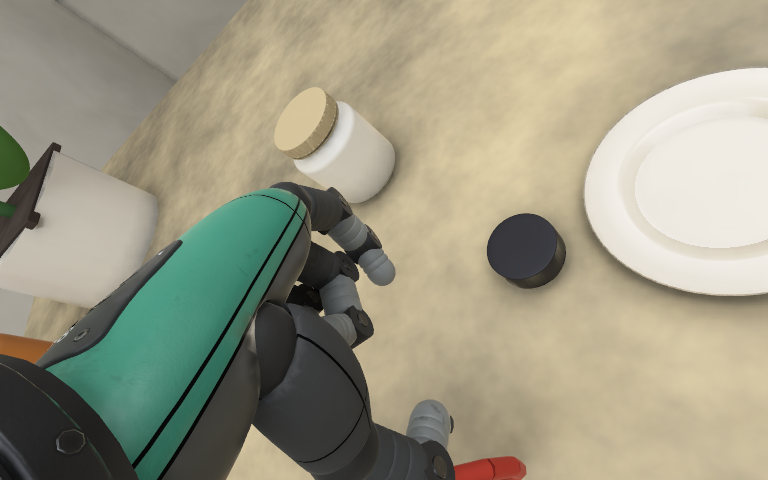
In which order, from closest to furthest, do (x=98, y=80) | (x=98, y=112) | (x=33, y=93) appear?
(x=33, y=93), (x=98, y=112), (x=98, y=80)

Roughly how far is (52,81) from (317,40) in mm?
2207

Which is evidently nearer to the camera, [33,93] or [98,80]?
[33,93]

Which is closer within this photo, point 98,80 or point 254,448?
point 254,448

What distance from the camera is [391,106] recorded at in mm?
518

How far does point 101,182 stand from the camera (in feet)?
2.534

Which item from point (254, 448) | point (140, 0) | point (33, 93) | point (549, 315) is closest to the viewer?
point (549, 315)

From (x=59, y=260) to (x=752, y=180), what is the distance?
0.891 metres

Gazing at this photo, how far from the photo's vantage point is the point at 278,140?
428 mm

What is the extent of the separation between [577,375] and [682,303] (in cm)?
7.9

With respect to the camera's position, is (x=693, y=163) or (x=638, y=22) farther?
(x=638, y=22)

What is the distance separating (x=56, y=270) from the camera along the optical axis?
0.711 m

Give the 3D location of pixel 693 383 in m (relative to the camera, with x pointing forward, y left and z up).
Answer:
(0.249, -0.182, -0.084)

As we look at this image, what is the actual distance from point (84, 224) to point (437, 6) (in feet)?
2.169

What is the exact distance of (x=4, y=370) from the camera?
59 millimetres

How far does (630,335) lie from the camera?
27.7cm

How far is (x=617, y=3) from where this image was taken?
379 millimetres

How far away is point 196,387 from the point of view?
7.5cm

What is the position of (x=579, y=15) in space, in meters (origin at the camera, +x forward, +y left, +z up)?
(0.399, -0.184, 0.211)

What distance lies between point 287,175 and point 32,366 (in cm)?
55.3

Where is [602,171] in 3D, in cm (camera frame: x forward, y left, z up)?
(31.7, -16.3, 5.1)

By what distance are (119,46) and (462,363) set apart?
132.11 inches

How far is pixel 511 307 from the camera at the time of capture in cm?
33.3
